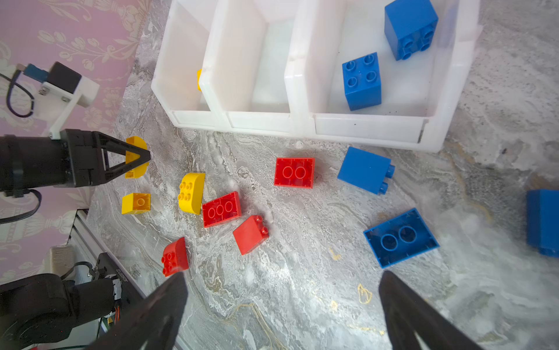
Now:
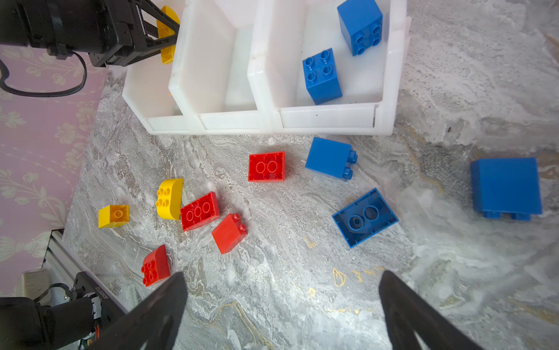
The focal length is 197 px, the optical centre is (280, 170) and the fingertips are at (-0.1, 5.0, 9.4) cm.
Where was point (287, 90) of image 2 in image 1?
[322, 93]
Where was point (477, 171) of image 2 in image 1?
[536, 202]
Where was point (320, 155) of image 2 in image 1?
[355, 168]
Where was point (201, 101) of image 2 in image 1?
[229, 98]
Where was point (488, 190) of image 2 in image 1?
[550, 225]
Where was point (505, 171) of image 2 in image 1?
out of view
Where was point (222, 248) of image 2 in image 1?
[242, 248]
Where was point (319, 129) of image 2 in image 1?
[356, 139]
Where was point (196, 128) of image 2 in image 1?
[223, 125]
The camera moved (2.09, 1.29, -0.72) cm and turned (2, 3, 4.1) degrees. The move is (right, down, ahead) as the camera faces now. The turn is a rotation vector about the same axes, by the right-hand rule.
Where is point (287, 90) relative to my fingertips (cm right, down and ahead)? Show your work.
Same point in image 1: (322, 93)
Lens distortion: small
Corrected for the turn = (322, 93) rotated by (-2, -3, -4.1) degrees = (306, 99)
Disparity in x = 306 - 287 = 19 px
Pixels from centre = 306 - 280 = 26 px
Depth = (focal length * move right - pixels from centre * move ahead) / disparity = (197 * 2.09 - 26 * (-0.72)) / 19 = (411.73 - (-18.72)) / 19 = 430.45 / 19 = 22.7 cm
Right of the camera ~ 0.8 cm
Down from the camera ~ -8.6 cm
Offset = (right, down, depth) - fingertips = (0.8, -8.6, 22.7) - (-0.1, 5.0, 9.4) = (0.9, -13.6, 13.3) cm
Is that point where the fingertips would close? no
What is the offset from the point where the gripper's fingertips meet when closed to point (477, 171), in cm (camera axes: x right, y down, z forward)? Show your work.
Same point in image 1: (536, 202)
Lens distortion: small
Corrected for the turn = (536, 202) rotated by (-2, -3, -4.1) degrees = (513, 190)
Disparity in x = 513 - 477 = 36 px
Pixels from centre = 513 - 280 = 233 px
Depth = (focal length * move right - pixels from centre * move ahead) / disparity = (197 * 2.09 - 233 * (-0.72)) / 36 = (411.73 - (-167.76)) / 36 = 579.49 / 36 = 16.1 cm
Right of the camera = (x - centre x) * depth / focal length = (477 - 280) * 16.1 / 197 = 16.1 cm
Down from the camera = (y - centre y) * depth / focal length = (171 - 170) * 16.1 / 197 = 0.1 cm
Offset = (right, down, depth) - fingertips = (16.1, 0.1, 16.1) - (-0.1, 5.0, 9.4) = (16.2, -4.9, 6.7) cm
Is that point where the fingertips would close? no
